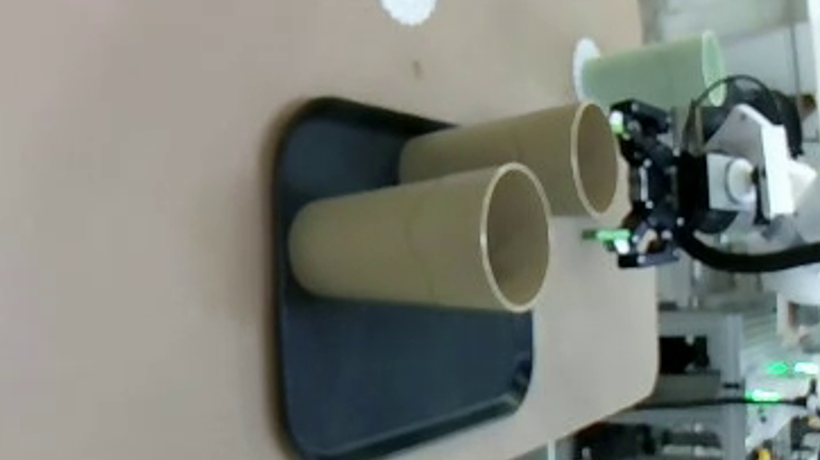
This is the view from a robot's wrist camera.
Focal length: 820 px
Input: To crop the pale mint green tumbler out of this picture while leaving the tan cup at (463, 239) in, which edge, left or right, should the crop come from?
A: left
B: right
Output: B
Input: If the pale mint green tumbler drifted to the left in the image and the tan cup didn't move, would the two get closer horizontally?
A: yes
B: no
Output: A
Input: Towing the pale mint green tumbler and the tan cup away from the lens together, is the tan cup the trailing one?
A: no
B: yes
Output: B
